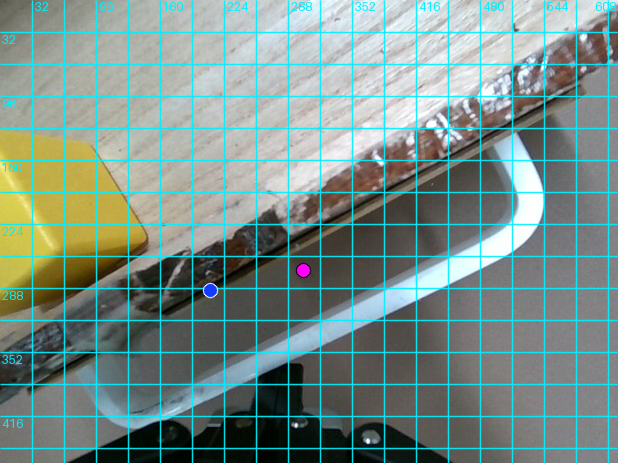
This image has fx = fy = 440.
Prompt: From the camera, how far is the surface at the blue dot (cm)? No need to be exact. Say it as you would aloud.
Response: twelve centimetres

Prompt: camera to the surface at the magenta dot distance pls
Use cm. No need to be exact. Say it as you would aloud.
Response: twenty-nine centimetres

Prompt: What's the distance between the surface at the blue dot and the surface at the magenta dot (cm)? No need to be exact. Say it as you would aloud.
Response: seventeen centimetres

